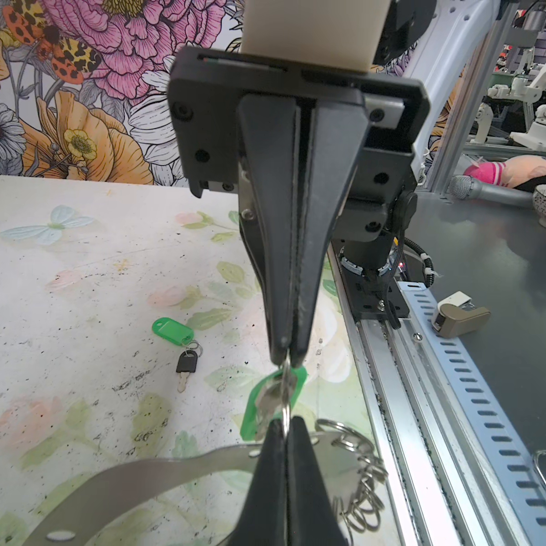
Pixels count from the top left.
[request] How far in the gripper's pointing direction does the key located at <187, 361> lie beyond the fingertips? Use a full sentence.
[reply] In the gripper's forward direction, the gap from the tips to the key located at <187, 361> measures 16.4 cm.
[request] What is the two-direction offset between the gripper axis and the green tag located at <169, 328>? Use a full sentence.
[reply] The sideways and vertical offset from the gripper's axis to the green tag located at <169, 328> is 12.8 cm left and 11.8 cm down.
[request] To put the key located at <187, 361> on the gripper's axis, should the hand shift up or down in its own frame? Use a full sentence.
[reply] In gripper coordinates, the vertical direction toward the key located at <187, 361> is down.
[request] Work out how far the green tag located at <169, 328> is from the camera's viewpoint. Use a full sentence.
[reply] The distance from the camera to the green tag located at <169, 328> is 32.9 cm.
